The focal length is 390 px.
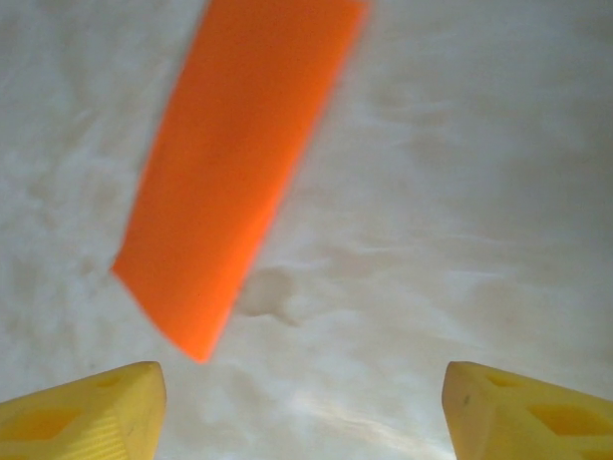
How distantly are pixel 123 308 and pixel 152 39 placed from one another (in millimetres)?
170

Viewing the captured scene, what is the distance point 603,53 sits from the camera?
13.2 centimetres

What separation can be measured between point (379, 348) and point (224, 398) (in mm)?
95

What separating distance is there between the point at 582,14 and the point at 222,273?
0.186m

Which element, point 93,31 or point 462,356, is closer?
point 462,356

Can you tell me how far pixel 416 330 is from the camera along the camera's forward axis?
16.1 centimetres

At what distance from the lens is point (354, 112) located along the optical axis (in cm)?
17.5

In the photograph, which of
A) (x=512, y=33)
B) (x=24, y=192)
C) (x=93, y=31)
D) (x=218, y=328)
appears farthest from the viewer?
(x=24, y=192)

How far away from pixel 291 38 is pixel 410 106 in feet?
0.232

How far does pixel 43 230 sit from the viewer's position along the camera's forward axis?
0.976 feet

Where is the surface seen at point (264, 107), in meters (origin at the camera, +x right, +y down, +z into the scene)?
(-0.021, -0.062, 0.198)

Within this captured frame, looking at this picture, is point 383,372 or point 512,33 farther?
point 383,372

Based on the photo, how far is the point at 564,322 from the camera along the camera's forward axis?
0.447 ft

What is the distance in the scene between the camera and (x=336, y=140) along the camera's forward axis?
7.05 inches

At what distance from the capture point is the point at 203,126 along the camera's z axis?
0.217 meters

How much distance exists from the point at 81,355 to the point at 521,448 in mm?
292

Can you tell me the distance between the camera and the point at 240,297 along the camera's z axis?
8.06 inches

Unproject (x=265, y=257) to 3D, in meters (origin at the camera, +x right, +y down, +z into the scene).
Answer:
(-0.021, 0.014, 0.197)

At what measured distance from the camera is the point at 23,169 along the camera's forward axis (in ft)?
1.023

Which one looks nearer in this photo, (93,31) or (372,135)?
(372,135)

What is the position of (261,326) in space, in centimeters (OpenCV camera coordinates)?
(-2.3, 4.9, 19.8)

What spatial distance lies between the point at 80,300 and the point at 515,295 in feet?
0.892

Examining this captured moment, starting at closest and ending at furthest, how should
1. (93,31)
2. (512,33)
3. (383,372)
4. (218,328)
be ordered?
(512,33) < (383,372) < (218,328) < (93,31)
